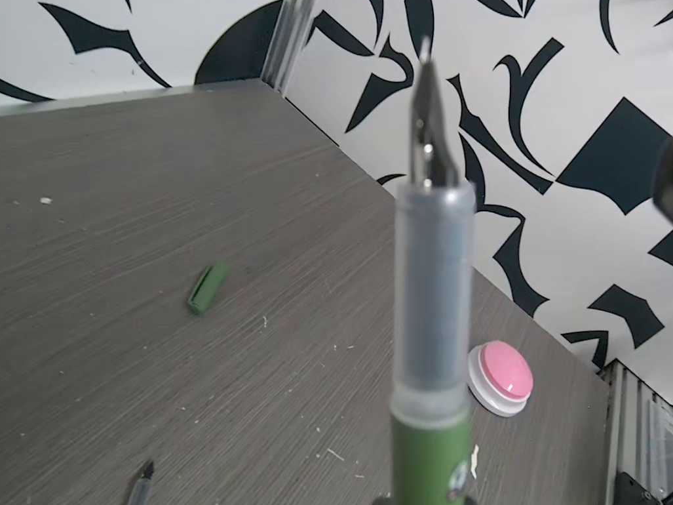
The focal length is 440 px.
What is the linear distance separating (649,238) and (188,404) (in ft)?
1.96

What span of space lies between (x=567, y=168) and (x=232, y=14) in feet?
1.71

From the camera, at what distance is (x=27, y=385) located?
0.34 metres

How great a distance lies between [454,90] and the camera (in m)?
0.65

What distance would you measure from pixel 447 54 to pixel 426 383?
2.185 feet

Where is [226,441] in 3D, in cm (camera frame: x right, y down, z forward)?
(-8.1, 13.7, 35.6)

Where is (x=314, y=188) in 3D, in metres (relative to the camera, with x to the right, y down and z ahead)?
(-0.023, -0.081, 0.623)

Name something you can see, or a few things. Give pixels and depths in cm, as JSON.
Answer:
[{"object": "green pen", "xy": [432, 307], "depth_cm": 5.4}]

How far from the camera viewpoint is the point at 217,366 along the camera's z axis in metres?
0.40

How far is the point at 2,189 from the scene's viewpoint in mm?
440

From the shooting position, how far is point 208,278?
0.45m

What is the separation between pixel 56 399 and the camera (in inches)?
13.35

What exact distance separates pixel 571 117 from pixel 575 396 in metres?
0.36

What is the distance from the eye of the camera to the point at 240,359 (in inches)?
16.04

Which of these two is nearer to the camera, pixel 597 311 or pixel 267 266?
pixel 267 266

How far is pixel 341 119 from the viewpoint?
78.2cm
